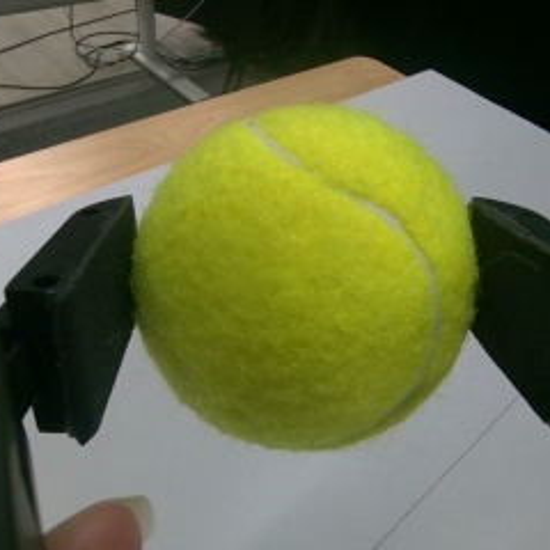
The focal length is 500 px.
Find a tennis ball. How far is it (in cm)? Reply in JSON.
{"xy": [305, 260], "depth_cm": 8.1}
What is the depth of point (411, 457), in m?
0.253
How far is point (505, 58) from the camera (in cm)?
105.3
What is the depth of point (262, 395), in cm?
8.7
